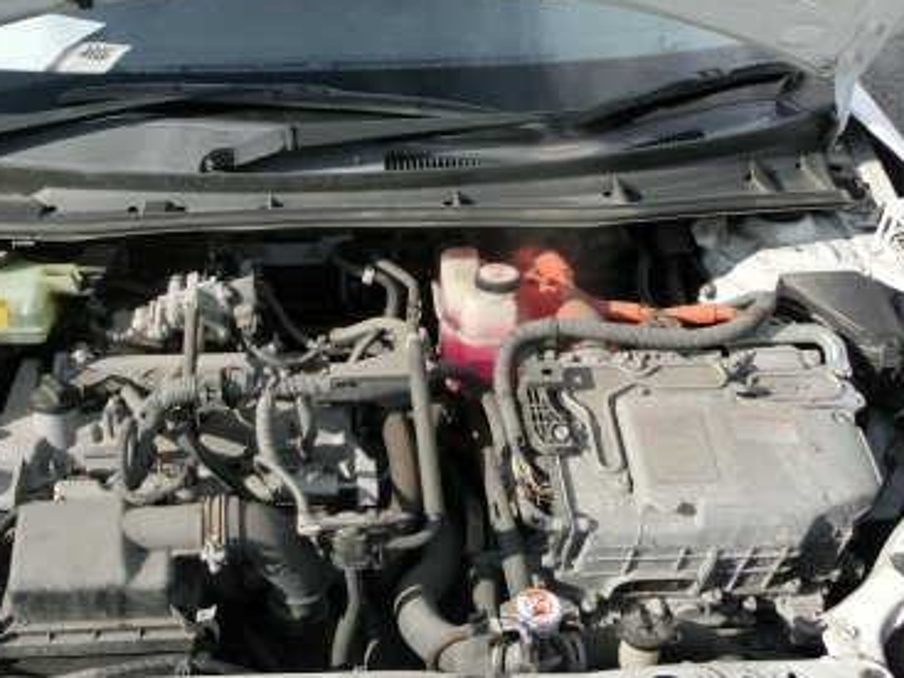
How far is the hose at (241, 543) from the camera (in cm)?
104.0
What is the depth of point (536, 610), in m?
0.907
